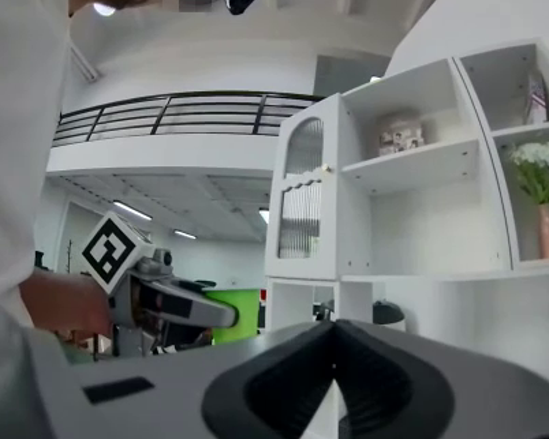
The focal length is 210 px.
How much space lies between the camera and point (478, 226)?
0.416 m

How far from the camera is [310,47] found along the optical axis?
2.817 meters

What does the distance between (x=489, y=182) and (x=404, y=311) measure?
4.675ft

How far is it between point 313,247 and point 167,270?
1.375 feet

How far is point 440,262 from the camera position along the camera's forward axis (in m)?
0.492

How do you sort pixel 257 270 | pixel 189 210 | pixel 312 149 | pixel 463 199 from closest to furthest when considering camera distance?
pixel 463 199 → pixel 312 149 → pixel 189 210 → pixel 257 270

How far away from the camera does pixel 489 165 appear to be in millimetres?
272

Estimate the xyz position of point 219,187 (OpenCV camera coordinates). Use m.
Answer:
(-0.848, -0.479, 3.213)

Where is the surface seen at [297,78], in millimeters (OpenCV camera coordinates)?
(240, -2210, 2862)

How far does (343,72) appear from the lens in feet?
9.701

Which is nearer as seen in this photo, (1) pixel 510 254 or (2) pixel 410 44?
(1) pixel 510 254

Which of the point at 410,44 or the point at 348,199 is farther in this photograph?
the point at 410,44

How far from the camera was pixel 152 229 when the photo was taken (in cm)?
683.9

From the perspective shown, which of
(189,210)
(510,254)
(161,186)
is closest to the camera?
(510,254)

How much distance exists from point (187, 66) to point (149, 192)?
2346 mm

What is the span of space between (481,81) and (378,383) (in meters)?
0.837

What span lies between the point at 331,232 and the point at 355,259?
133mm

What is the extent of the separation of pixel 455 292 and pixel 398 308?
0.463 m

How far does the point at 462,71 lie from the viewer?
1.084ft

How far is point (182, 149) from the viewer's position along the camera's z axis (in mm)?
2574

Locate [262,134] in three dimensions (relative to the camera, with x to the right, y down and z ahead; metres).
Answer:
(-0.178, -1.063, 2.534)

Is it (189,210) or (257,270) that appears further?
(257,270)

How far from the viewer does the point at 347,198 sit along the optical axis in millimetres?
595
